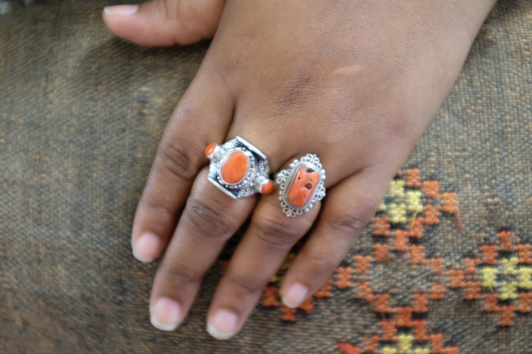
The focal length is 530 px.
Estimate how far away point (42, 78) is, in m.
0.241
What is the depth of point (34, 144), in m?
0.234
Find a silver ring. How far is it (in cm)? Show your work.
Location: (238, 168)
Edges: (205, 147), (273, 190)
Span in pixels = sqrt((273 - 205)**2 + (190 - 147)**2) = 80 px
True span ~ 3.1 cm
Distance from the camera = focal length * true span / span in pixels = 530 * 3.1 / 80 = 20.5 cm
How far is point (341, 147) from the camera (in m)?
0.214
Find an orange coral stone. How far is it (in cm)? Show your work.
Location: (302, 186)
Edges: (293, 205), (312, 169)
Span in pixels = sqrt((312 - 293)**2 + (205 - 169)**2) = 41 px
True span ~ 1.6 cm
Distance from the camera = focal length * true span / span in pixels = 530 * 1.6 / 41 = 20.7 cm
